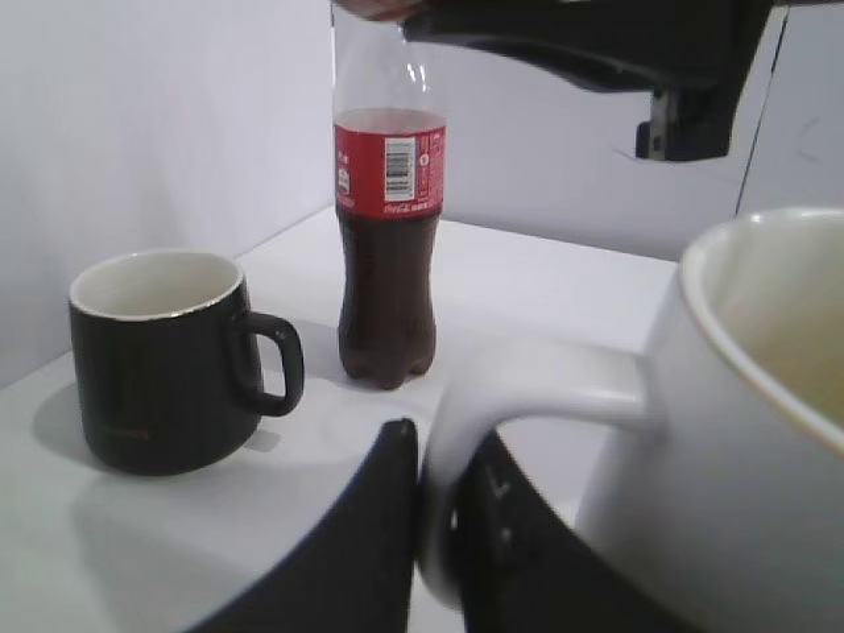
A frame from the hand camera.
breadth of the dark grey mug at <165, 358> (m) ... 0.108
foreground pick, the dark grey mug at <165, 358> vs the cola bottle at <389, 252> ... dark grey mug
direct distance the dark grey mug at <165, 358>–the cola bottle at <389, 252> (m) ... 0.129
